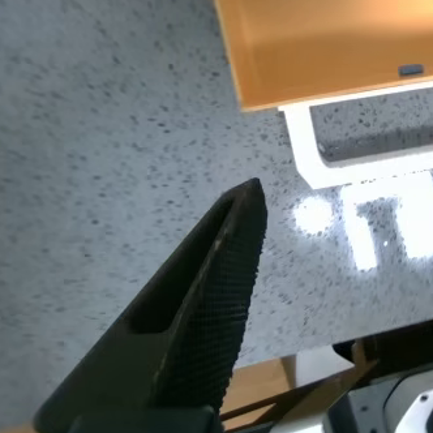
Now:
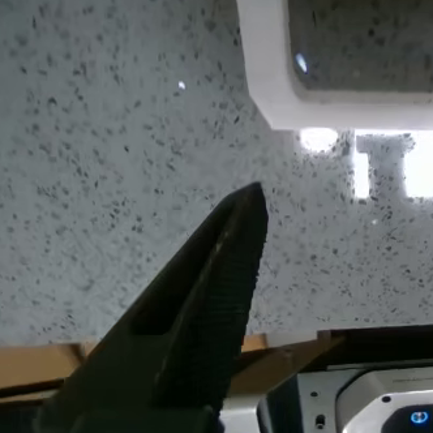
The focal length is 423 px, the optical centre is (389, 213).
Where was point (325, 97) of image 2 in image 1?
[342, 164]
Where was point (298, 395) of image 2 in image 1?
[351, 412]
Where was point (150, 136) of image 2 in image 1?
hidden
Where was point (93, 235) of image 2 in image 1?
hidden
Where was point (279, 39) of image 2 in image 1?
[313, 136]
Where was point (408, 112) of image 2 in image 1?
[394, 162]
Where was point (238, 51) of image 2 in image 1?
[282, 148]
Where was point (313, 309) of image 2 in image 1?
[354, 320]
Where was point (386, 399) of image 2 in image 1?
[424, 398]
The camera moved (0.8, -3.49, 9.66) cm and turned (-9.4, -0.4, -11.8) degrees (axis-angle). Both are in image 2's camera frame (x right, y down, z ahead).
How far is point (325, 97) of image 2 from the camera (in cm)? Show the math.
In image 1: (342, 164)
Lens distortion: small
Without the rotation = (342, 164) rotated by (9.4, 0.4, 11.8) degrees = (362, 83)
Shift in x = 362 - 325 = 37 px
Pixels from centre = 362 - 389 = -27 px
Depth = (focal length · move right - pixels from centre · move ahead) / shift = (423 · 0.8 - (-27) · 9.66) / 37 = (338.4 - (-260.82)) / 37 = 599.22 / 37 = 16.2 cm
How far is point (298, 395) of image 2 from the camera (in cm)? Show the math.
In image 1: (351, 412)
Lens distortion: small
Without the rotation = (351, 412) rotated by (9.4, 0.4, 11.8) degrees = (325, 322)
Shift in y = 322 - 395 = -73 px
Pixels from centre = 322 - 213 = 109 px
Depth = (focal length · move down - pixels from centre · move ahead) / shift = (423 · (-3.49) - 109 · 9.66) / (-73) = (-1476.27 - 1052.94) / (-73) = -2529.21 / (-73) = 34.6 cm
